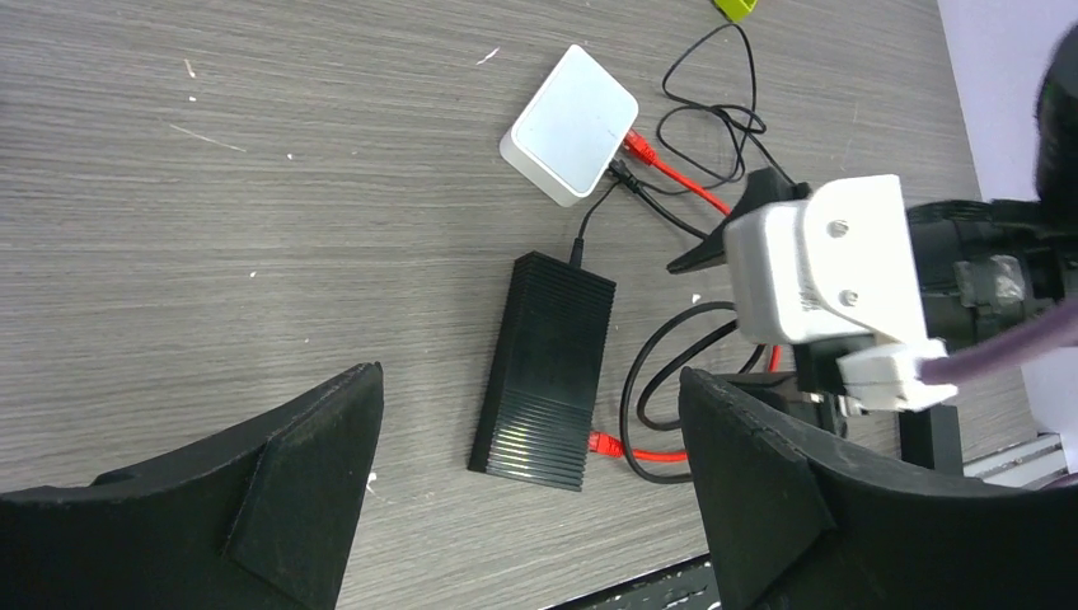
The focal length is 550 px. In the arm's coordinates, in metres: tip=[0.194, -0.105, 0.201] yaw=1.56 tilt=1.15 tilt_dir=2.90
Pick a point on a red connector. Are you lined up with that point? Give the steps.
Red connector: at (638, 146)
Where the gripper would land if it went straight down: (380, 403)
Offset right in the picture ≈ 0.178 m
Offset up in the picture ≈ 0.198 m
Picture right, in the arm's axes = (cos(yaw), sin(yaw)) = (cos(1.56), sin(1.56)) = (0.011, 1.000)
Picture up, in the arm's axes = (-sin(yaw), cos(yaw)) = (-1.000, 0.011)
Move = offset right × picture right + offset up × picture up = 0.178 × (0.011, 1.000) + 0.198 × (-1.000, 0.011) = (-0.196, 0.180) m
Target = tip + move = (0.194, -0.105) + (-0.196, 0.180) = (-0.002, 0.075) m
Length of the move = √((-0.196)² + 0.180²) = 0.266 m
Lined up (within 0.02 m)? 0.266 ≥ 0.02, so no
